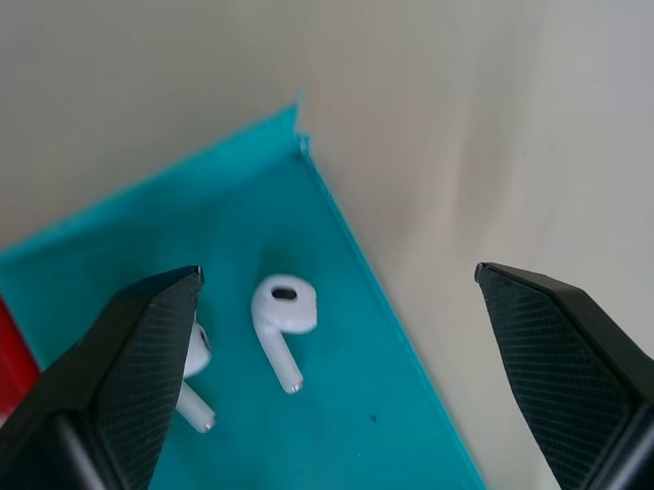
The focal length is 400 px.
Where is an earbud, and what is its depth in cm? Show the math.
Position in the image: (284, 306)
Edge pixels: (284, 276), (284, 390)
Span in pixels = 390 - 276 = 114 px
Physical span: about 3.6 cm
Depth = focal length * physical span / span in pixels = 400 * 3.6 / 114 = 12.6 cm
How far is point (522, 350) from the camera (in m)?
0.080
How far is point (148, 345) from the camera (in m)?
0.069
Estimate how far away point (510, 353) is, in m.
0.087
